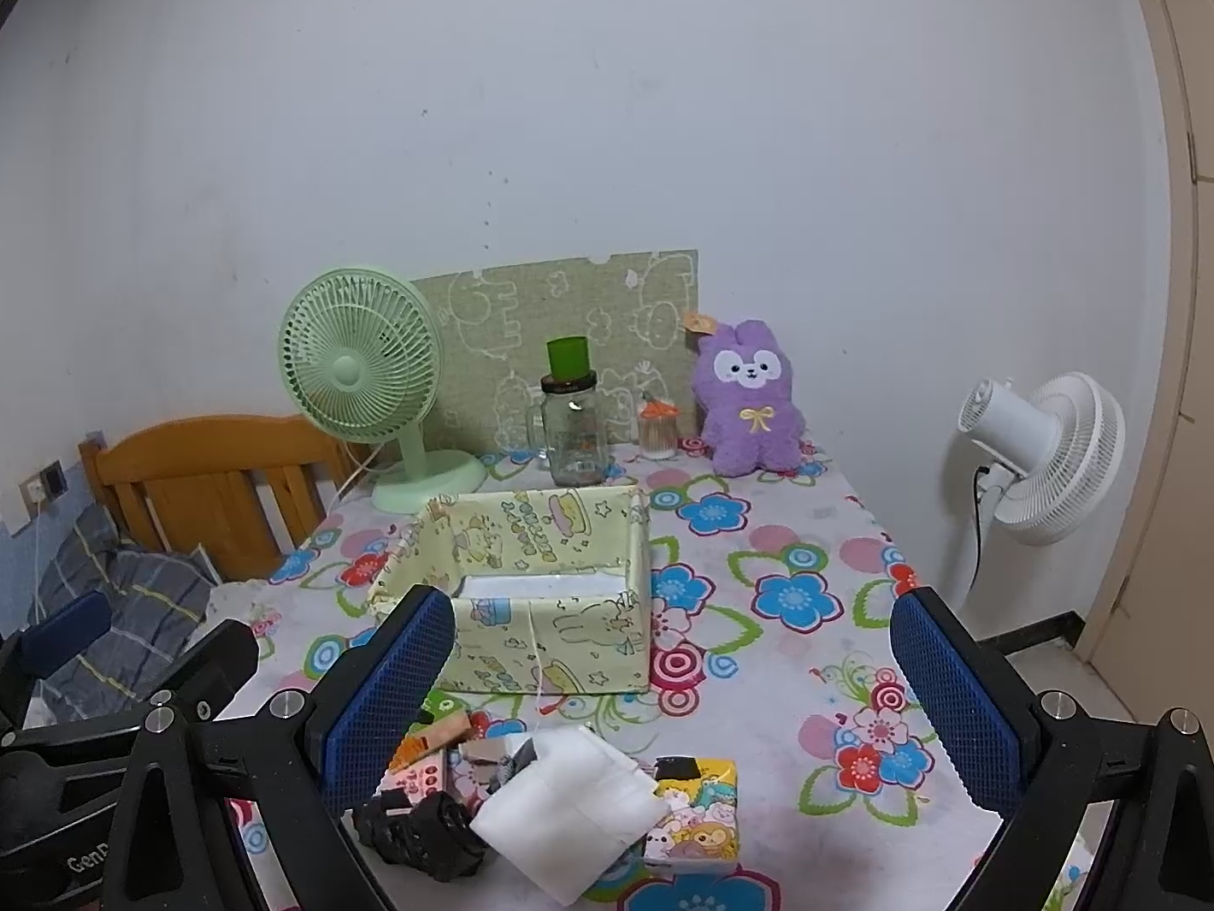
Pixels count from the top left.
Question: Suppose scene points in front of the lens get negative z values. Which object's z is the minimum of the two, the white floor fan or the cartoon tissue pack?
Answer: the white floor fan

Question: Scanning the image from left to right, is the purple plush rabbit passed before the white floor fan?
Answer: yes

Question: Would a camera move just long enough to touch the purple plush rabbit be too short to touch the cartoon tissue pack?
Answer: no

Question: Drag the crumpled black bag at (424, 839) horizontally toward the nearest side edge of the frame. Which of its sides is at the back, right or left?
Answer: right

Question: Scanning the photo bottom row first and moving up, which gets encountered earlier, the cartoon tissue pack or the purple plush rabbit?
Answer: the cartoon tissue pack

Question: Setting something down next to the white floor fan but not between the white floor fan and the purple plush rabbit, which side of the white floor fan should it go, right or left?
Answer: right

